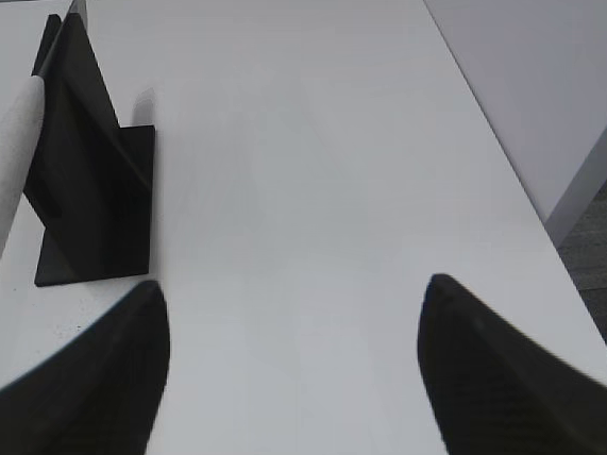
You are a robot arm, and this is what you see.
What's the range from the camera to the black stand near (93,178) (cm)? Number only. Answer: 37.4
The spot at pixel (401,435) is how far from the camera (cm)? Number only. Answer: 32.1
Camera-to-spot at pixel (128,217) range (cm)? Number only. Answer: 40.9
Using depth, how far is the spot at pixel (217,189) from the black stand near (93,178) (cm)? Number only. Answer: 9.8
What distance is the spot at pixel (501,341) from the camera at (cm)? Number only. Answer: 9.0
What's the length of the vector from the spot at pixel (501,341) to the spot at pixel (392,192) (cm)? Number only. Answer: 34.8
For the spot at pixel (53,312) and the spot at pixel (217,189), which is farther from the camera? Answer: spot at pixel (217,189)
please estimate depth for the spot at pixel (602,131)
[cm] Number only. Answer: 34.7
